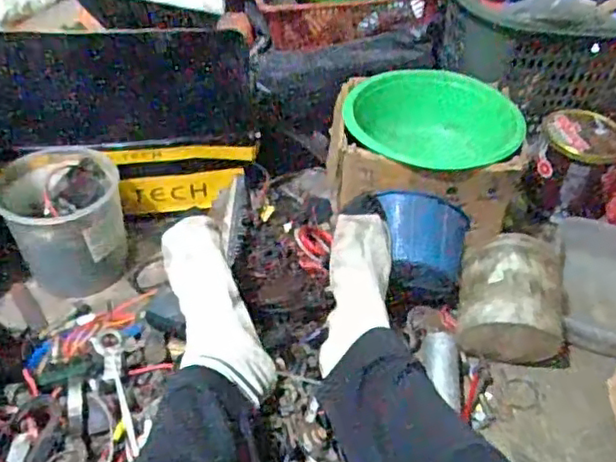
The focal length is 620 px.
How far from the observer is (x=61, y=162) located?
953 mm

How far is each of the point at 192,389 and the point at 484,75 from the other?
74.6cm

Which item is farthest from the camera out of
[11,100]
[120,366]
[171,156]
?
[171,156]

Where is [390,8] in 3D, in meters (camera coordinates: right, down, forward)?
(0.146, -0.392, 1.094)

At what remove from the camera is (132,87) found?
0.982 metres

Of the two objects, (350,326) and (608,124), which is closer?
(350,326)

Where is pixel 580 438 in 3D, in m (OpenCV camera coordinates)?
(0.347, 0.264, 0.780)

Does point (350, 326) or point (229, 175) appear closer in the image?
point (350, 326)

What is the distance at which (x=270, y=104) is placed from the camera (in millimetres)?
1092

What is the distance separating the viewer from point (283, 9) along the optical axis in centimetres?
106.6

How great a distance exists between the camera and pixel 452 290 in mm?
861

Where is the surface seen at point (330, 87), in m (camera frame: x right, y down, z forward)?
(0.040, -0.255, 1.109)

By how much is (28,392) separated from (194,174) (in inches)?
16.67

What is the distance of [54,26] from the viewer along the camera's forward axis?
0.981m

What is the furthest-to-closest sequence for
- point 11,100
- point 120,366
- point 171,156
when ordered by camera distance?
point 171,156, point 11,100, point 120,366

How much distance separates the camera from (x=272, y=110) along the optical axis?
1.094m

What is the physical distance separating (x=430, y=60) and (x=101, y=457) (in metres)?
0.821

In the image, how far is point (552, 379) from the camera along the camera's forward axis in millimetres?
855

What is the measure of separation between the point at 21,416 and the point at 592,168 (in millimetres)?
927

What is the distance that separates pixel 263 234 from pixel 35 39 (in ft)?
1.448

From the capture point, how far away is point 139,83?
0.980m

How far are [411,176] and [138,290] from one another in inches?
17.88

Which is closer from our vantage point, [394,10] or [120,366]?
[120,366]
